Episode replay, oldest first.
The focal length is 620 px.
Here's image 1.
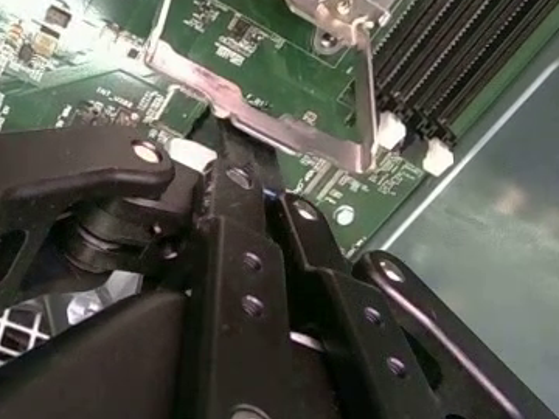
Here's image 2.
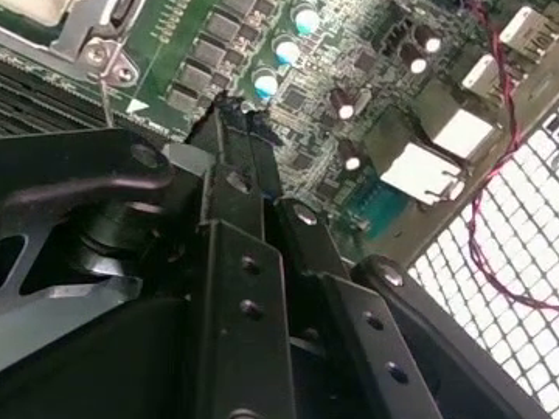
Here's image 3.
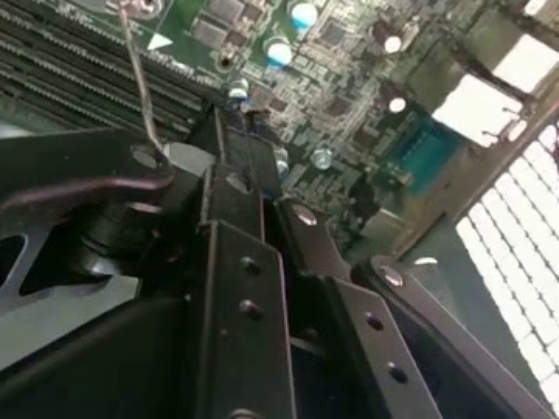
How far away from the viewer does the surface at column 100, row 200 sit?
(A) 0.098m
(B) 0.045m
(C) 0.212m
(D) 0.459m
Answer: A
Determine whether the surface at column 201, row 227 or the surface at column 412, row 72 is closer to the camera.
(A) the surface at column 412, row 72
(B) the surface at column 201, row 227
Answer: B
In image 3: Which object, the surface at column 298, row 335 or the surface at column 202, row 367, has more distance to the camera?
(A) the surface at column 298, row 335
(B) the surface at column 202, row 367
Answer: A
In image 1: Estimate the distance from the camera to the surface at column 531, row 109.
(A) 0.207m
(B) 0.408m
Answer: A
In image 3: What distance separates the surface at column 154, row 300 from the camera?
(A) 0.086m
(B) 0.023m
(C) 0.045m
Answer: A
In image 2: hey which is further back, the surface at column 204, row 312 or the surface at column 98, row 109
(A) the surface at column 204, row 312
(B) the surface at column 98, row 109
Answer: B
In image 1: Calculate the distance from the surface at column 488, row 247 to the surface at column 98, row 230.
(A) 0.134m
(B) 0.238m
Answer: A
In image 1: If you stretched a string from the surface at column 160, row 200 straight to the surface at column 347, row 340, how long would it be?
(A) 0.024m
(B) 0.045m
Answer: B
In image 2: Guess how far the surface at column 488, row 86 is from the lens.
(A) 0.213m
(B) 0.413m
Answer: A
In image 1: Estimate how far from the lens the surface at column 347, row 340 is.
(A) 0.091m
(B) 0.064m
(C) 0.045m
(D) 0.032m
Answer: A
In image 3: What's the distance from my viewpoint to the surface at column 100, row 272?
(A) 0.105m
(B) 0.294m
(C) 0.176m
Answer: A
